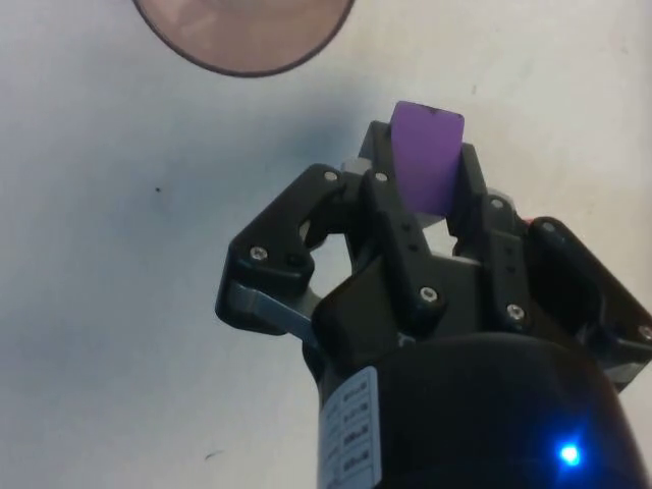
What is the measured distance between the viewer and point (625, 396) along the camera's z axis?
0.450 m

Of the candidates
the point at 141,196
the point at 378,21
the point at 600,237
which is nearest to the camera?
the point at 378,21

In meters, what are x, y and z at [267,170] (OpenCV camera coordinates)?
(-0.032, -0.045, 0.325)

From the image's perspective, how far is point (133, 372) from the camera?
40.5cm

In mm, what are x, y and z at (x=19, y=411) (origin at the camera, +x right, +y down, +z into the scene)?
(-207, 104, 419)

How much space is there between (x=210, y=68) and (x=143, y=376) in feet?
0.882

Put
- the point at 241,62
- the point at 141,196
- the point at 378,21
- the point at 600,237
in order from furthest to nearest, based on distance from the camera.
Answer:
the point at 600,237, the point at 141,196, the point at 378,21, the point at 241,62

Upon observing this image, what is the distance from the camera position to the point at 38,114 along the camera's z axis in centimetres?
30.0

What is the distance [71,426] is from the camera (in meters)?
0.431

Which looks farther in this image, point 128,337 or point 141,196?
point 128,337

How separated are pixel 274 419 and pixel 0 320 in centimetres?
18.8

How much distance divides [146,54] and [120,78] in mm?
18

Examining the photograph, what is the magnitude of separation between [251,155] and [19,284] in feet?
0.518

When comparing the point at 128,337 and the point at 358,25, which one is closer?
the point at 358,25

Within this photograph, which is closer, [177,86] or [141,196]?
[177,86]

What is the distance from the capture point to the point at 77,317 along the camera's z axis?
1.230ft

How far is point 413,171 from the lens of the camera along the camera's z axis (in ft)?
0.705

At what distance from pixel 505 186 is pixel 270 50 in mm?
191

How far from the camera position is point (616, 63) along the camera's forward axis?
0.303 meters

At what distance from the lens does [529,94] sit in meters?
0.309

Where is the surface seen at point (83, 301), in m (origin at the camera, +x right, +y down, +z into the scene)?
(-0.144, 0.027, 0.368)

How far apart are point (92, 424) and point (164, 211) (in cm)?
18.6

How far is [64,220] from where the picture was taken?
13.19 inches
